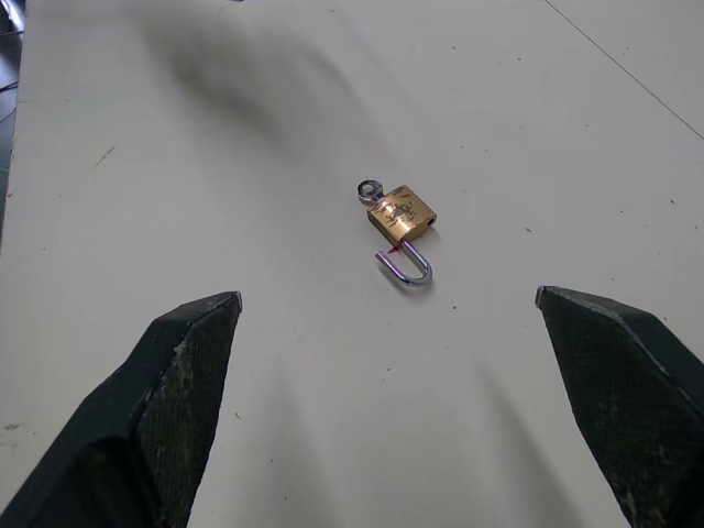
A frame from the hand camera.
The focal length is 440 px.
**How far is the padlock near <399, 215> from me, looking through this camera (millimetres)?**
I'd estimate 201 mm.

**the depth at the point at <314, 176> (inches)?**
Roughly 8.8 in from the viewpoint.

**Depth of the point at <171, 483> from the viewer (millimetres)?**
The camera is 66 mm from the point at <171, 483>.

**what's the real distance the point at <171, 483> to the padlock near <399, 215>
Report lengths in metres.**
Approximately 0.156 m.

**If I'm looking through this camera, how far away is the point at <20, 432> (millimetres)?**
Looks like 147 mm.

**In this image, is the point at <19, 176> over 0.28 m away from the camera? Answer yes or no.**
no

